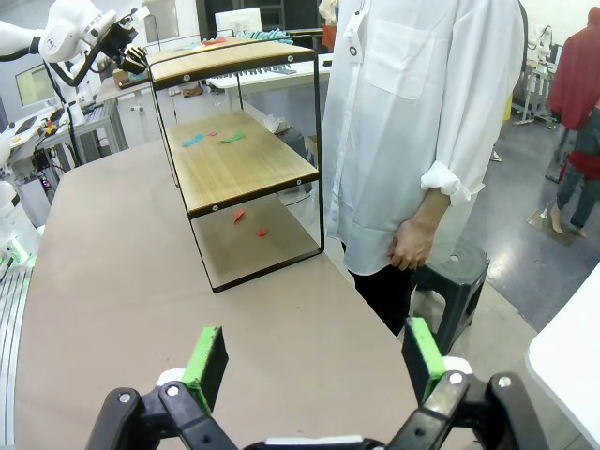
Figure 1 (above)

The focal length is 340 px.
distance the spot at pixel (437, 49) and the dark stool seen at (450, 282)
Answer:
I get 84.6 cm.
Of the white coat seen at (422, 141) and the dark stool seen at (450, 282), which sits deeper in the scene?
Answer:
The dark stool, by depth.
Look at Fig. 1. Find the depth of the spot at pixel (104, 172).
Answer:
Around 94.7 cm.
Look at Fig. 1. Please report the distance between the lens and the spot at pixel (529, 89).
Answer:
Roughly 330.1 cm from the viewpoint.
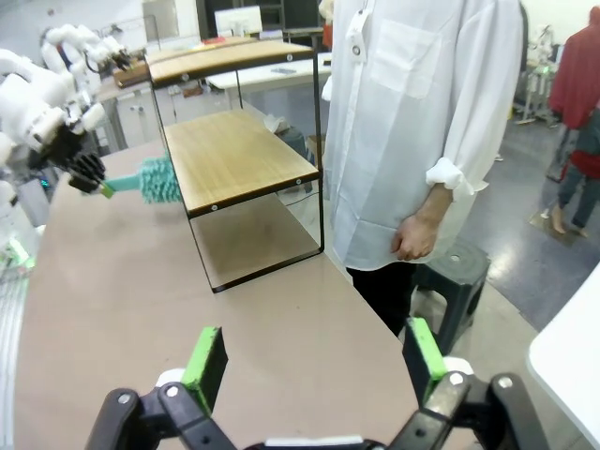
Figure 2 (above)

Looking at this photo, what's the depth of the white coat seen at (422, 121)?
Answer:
About 52.2 cm.
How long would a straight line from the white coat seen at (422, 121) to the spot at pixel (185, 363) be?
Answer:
My estimate is 52.9 cm.
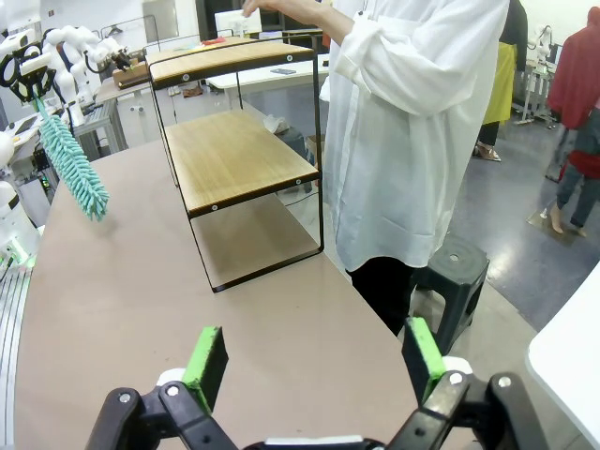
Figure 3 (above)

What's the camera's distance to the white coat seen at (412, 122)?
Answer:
It's about 49.6 cm away.
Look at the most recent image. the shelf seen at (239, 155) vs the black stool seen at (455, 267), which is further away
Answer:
That's the black stool.
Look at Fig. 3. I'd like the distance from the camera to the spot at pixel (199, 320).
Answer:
It's about 49.5 cm away.
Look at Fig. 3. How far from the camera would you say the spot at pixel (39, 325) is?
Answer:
About 47.9 cm.
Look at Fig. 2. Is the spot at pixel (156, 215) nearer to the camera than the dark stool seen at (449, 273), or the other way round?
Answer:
Should be the spot at pixel (156, 215).
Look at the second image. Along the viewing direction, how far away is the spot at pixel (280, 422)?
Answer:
Around 36.4 cm.
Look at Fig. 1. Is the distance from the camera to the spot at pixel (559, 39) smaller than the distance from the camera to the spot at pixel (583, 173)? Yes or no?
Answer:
No
